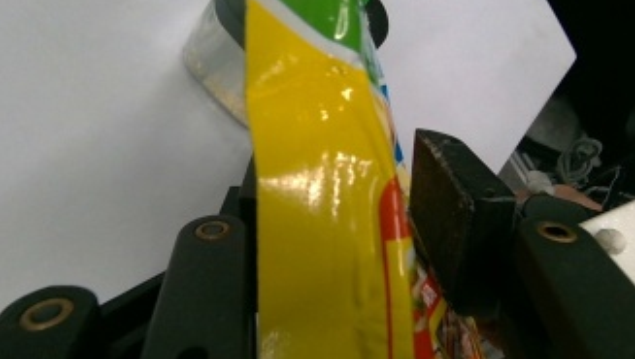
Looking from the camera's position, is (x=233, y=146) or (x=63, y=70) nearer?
(x=63, y=70)

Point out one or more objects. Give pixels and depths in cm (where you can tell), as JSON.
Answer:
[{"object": "bag", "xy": [321, 179]}, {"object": "dark lid", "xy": [235, 6], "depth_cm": 17.7}]

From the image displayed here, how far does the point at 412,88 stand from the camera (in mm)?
332

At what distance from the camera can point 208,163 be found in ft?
0.806

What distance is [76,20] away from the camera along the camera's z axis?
0.217 m

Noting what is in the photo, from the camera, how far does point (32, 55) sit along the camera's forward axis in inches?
8.10

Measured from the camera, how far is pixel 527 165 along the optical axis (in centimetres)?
137.8

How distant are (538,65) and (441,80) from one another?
14.2 cm

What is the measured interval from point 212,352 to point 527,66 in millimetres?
438

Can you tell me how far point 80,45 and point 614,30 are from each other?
1197mm

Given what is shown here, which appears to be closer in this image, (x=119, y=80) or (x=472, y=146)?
(x=119, y=80)

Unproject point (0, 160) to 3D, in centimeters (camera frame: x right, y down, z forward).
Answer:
(-14.9, -0.9, 19.6)

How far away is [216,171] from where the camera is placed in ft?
0.812

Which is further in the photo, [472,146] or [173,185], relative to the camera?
[472,146]

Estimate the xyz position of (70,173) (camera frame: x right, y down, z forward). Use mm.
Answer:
(-124, -3, 210)

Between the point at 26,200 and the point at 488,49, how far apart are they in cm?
37.1

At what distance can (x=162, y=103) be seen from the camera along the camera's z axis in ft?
0.771

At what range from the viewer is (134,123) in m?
0.227
